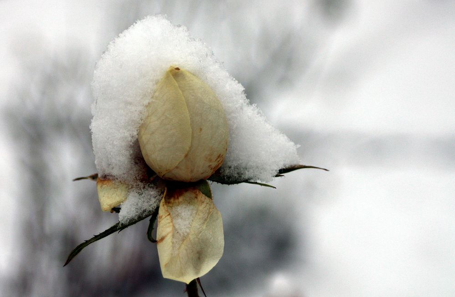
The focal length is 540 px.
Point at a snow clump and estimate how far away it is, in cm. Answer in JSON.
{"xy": [138, 88], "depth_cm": 14.3}
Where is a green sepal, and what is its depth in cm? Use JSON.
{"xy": [152, 225], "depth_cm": 15.0}
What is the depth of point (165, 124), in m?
0.14
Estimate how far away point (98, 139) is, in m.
0.15
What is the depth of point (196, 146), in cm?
14.4
